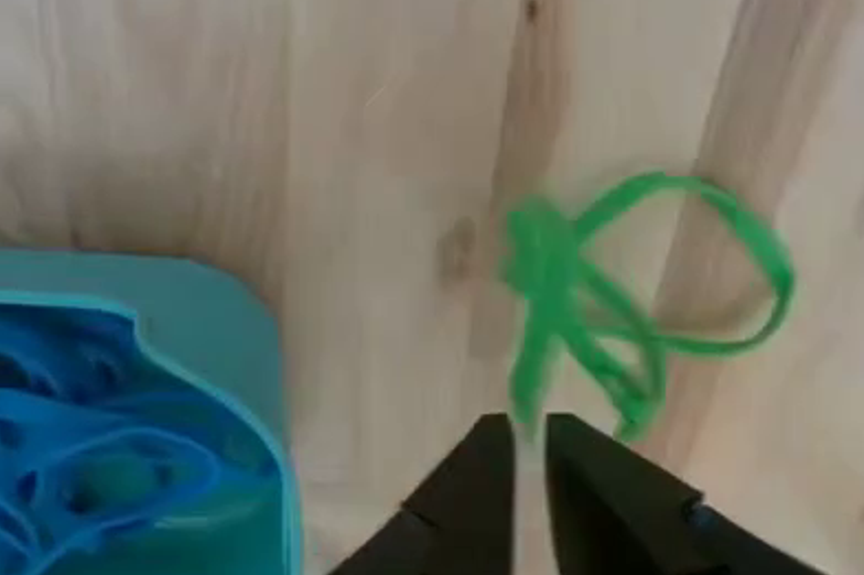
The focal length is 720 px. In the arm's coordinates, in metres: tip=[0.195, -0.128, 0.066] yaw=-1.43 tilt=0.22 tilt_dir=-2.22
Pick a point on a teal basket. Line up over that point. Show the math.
Teal basket: at (225, 554)
Where the gripper would land: (456, 269)
Gap right in the picture: about -0.062 m
Gap up in the picture: about -0.064 m
Picture right, in the arm's axes = (cos(yaw), sin(yaw)) = (cos(-1.43), sin(-1.43)) = (0.140, -0.990)
Picture up, in the arm's axes = (-sin(yaw), cos(yaw)) = (0.990, 0.140)
Move = gap right * picture right + gap up * picture up = -0.062 * (0.140, -0.990) + (-0.064) * (0.990, 0.140) = (-0.072, 0.052) m
Target = tip + move = (0.195, -0.128) + (-0.072, 0.052) = (0.123, -0.076) m
Length of the move = sqrt((-0.072)^2 + 0.052^2) = 0.089 m
Lined up before the move (within 0.02 m)? 0.089 >= 0.02, so no
